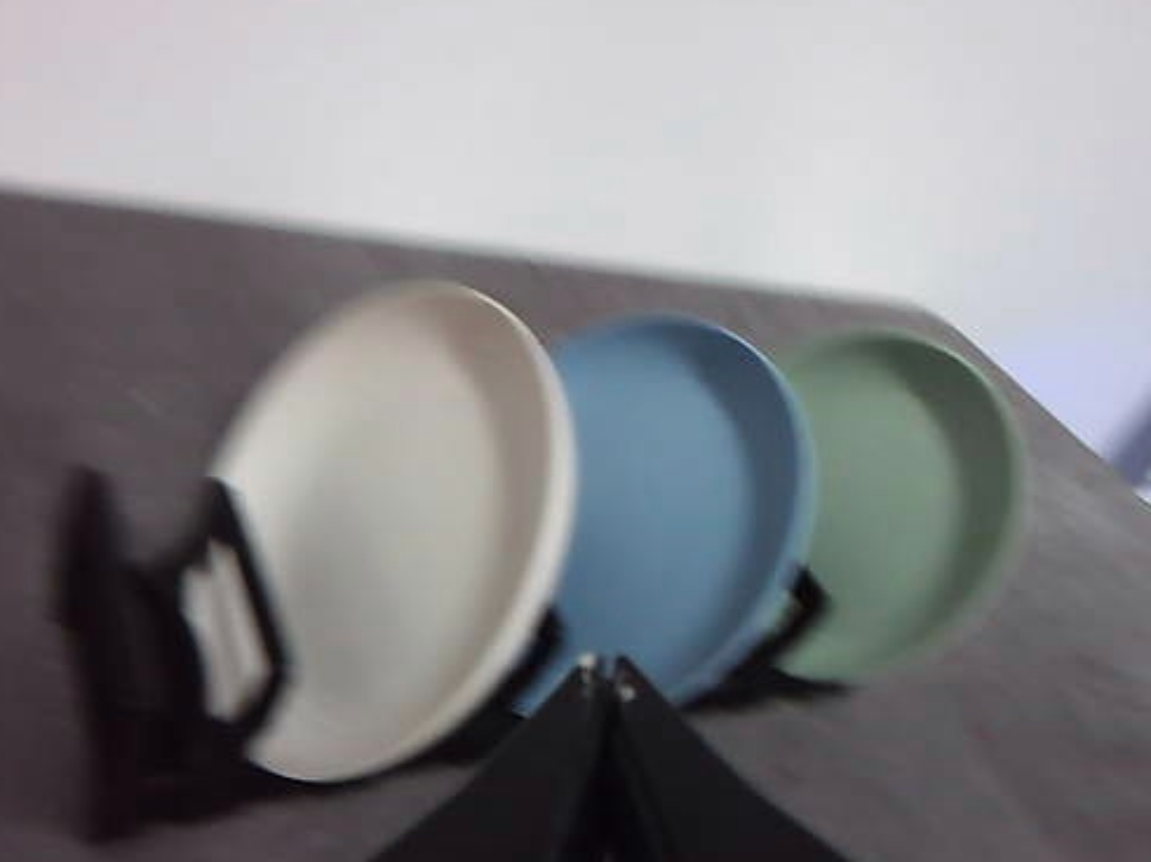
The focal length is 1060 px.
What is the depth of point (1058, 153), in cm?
114.6
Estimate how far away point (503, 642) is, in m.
0.37
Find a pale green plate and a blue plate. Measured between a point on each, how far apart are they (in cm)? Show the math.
Pale green plate: at (912, 431), depth ≈ 60.0 cm
Blue plate: at (694, 447), depth ≈ 51.3 cm
Difference across the image ≈ 13.0 cm
Depth difference = 60.0 - 51.3 = 8.7 cm
Total distance = √(difference across the image² + depth difference²) = √(13.0² + 8.7²) = 15.6 cm
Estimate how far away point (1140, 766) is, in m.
0.69
